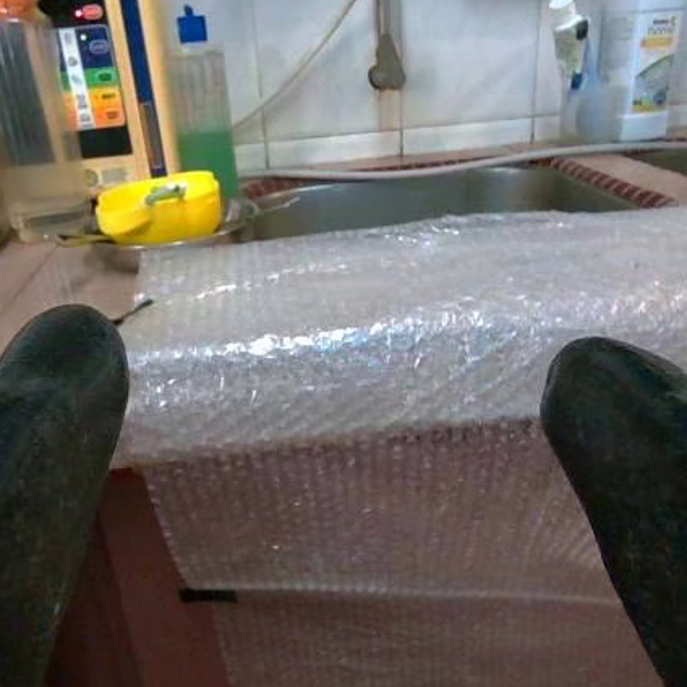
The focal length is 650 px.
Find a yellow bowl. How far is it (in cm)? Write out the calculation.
Pixel: (172, 208)
Edges: (99, 221), (220, 199)
Apparent span = √((220 − 99)² + (221 − 199)²) = 123 px
Actual span ≈ 10.5 cm
Depth = focal length × actual span ÷ apparent span = 650 × 10.5 ÷ 123 = 55.5 cm
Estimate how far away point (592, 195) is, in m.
0.74
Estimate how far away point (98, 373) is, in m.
0.09
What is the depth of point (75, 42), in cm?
67.3
